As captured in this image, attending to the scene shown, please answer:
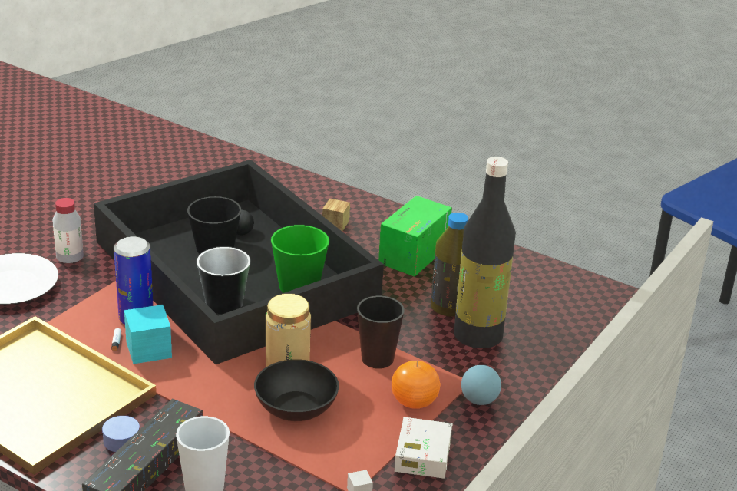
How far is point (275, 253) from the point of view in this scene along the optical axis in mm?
1997

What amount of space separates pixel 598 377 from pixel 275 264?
566 millimetres

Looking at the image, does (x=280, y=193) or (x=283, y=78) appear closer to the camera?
(x=280, y=193)

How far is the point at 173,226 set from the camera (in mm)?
2194

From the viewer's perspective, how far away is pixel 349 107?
449.7 cm

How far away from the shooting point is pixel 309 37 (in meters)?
5.011

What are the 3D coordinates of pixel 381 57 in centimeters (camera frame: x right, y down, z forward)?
(5.1, -71.8, 488.5)

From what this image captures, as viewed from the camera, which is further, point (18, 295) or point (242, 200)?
point (242, 200)

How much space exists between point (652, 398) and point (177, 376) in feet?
2.461

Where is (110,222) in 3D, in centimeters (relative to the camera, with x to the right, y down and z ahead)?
(-41.7, -3.8, 206.9)

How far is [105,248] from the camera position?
2.121 m

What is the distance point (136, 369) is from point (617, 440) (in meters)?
0.721

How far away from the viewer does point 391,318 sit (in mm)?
1893

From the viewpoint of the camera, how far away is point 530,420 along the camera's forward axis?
1558 mm

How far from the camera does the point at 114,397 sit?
5.913 ft

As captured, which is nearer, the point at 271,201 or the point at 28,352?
the point at 28,352

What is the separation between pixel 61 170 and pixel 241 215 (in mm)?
411
